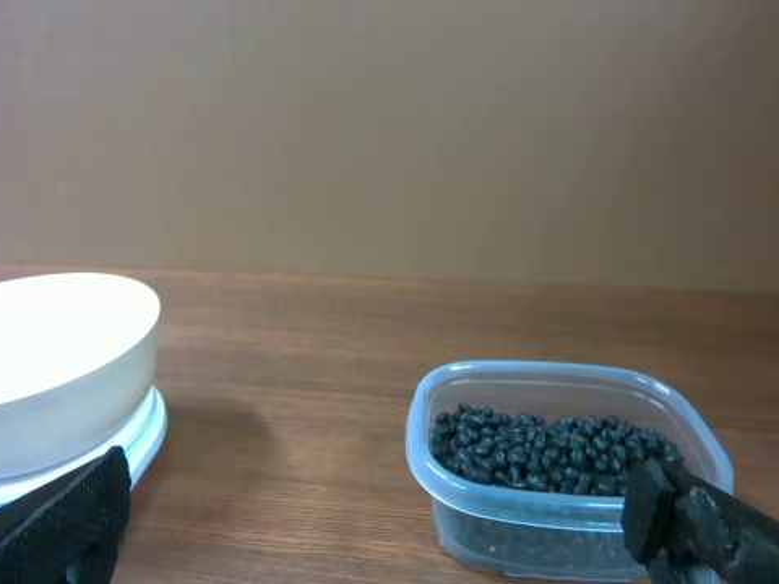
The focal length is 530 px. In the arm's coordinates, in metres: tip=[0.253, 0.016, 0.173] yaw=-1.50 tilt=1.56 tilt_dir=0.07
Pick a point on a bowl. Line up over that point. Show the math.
Bowl: at (13, 364)
Going straight down, the gripper lands: below the image
Offset right in the image ≈ -0.269 m
Offset up in the image ≈ 0.243 m
Image right, in the arm's axes = (cos(yaw), sin(yaw)) = (cos(-1.50), sin(-1.50)) = (0.071, -0.997)
Image up, in the arm's axes = (-sin(yaw), cos(yaw)) = (0.997, 0.071)
Move = offset right × image right + offset up × image up = -0.269 × (0.071, -0.997) + 0.243 × (0.997, 0.071) = (0.223, 0.285) m
Goal = tip + move = (0.253, 0.016) + (0.223, 0.285) = (0.476, 0.301) m
Distance to move = √(0.223² + 0.285²) = 0.362 m
Already lined up (within 0.02 m)? 0.362 ≥ 0.02, so no
